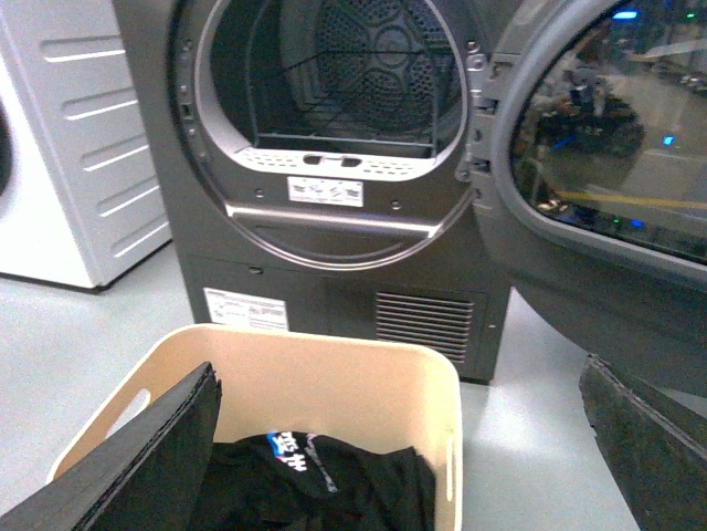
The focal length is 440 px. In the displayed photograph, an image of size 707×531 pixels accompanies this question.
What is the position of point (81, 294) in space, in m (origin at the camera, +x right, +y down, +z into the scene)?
(-0.720, 0.063, 1.151)

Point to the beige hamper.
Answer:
[276, 382]

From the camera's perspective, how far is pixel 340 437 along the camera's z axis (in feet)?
1.960

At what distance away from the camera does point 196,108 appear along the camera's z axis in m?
0.666

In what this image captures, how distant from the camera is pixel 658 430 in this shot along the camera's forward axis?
0.076 metres

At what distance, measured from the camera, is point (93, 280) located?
41.51 inches

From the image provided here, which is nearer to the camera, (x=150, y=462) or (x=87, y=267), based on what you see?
(x=150, y=462)

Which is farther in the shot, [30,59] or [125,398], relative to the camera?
[30,59]

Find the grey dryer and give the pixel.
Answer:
[331, 133]

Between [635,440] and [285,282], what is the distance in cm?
73.2

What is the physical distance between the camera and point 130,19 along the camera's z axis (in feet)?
1.987

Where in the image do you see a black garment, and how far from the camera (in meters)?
[320, 482], 0.530 meters

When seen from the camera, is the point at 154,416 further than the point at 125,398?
No

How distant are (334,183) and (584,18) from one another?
15.47 inches

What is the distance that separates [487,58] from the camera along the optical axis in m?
0.506

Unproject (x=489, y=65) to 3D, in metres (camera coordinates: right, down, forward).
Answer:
(0.139, -0.209, 0.446)

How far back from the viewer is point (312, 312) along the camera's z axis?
812 millimetres

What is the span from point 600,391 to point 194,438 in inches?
3.33

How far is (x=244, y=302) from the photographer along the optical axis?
0.845m

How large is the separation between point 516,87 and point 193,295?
69.6 cm
